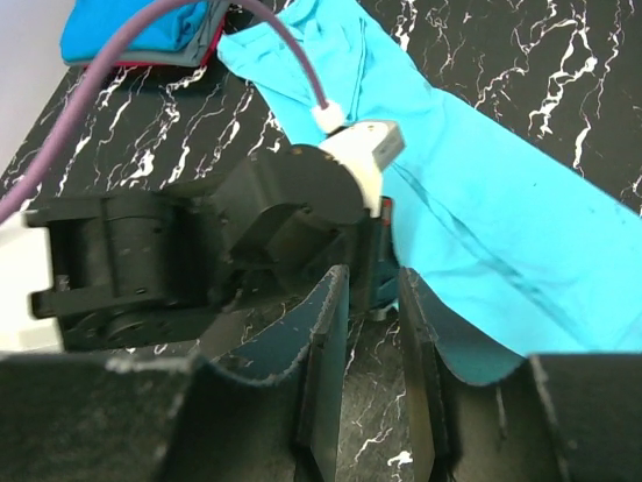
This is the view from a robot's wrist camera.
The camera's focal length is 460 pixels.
The cloth at (x=533, y=254) is located 12.6 inches from the end effector's fingertips.
